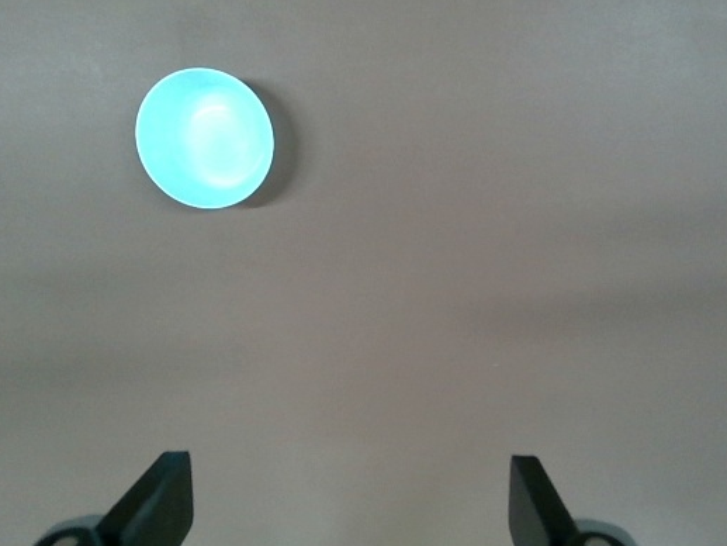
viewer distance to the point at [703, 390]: 56.2 centimeters
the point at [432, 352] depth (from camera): 56.6 centimeters
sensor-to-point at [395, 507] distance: 62.0 centimeters
